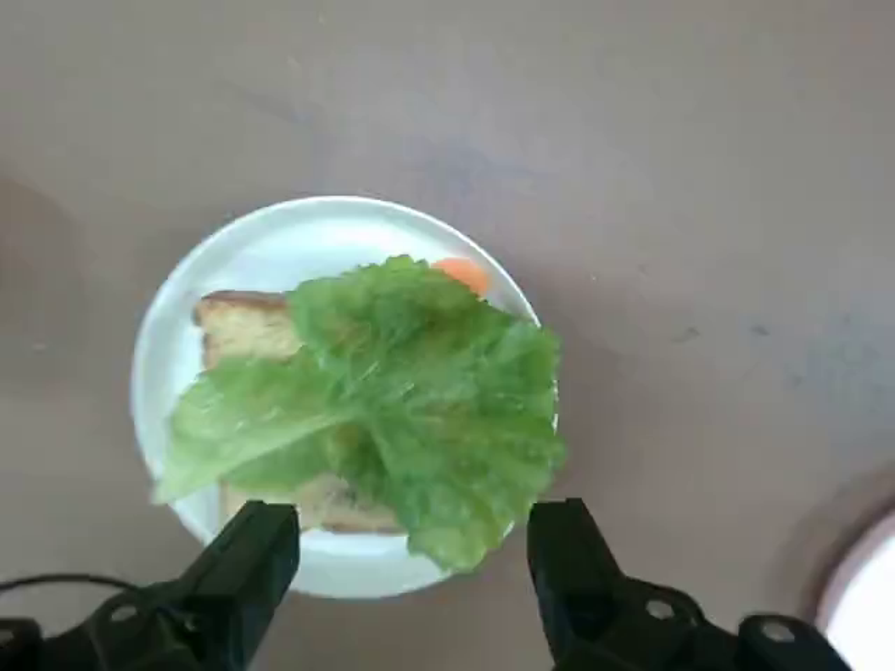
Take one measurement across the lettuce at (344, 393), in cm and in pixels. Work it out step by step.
Physical size ≈ 14.5 cm
Opposite edges: (221, 363), (563, 446)
Size in pixels = √((563 − 221)² + (446 − 363)²) = 352 px
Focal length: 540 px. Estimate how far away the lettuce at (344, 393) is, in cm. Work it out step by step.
Depth = focal length × physical size / size in pixels = 540 × 14.5 / 352 = 22.2 cm
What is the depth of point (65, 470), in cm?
26.5
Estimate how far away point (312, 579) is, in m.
0.259
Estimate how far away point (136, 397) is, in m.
0.234
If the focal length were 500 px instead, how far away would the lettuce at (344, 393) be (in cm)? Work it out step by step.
Depth = focal length × physical size / size in pixels = 500 × 14.5 / 352 = 20.6 cm
